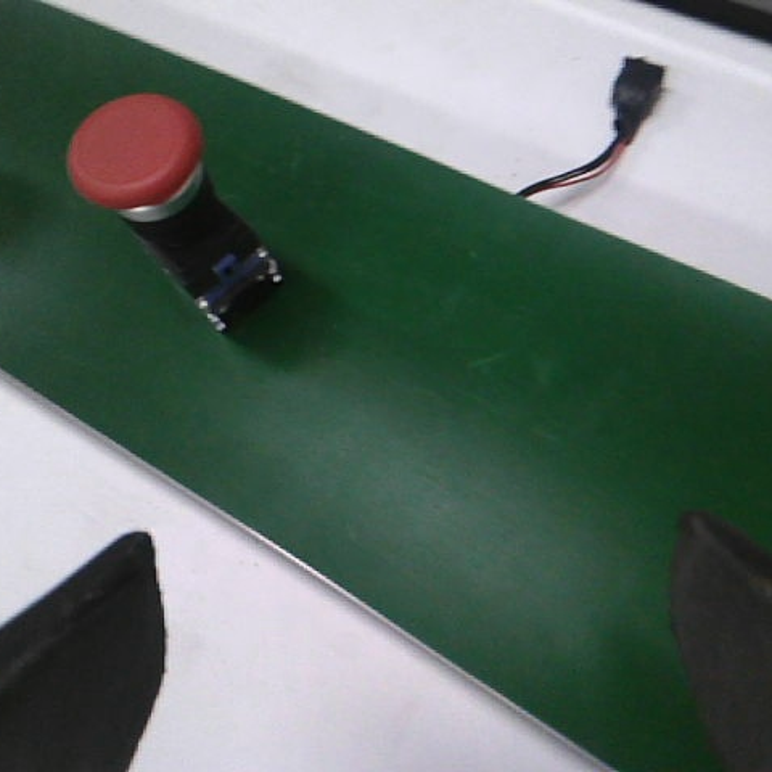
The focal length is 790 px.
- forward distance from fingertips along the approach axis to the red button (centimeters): 11
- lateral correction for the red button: left
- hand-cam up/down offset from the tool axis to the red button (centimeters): 5 up
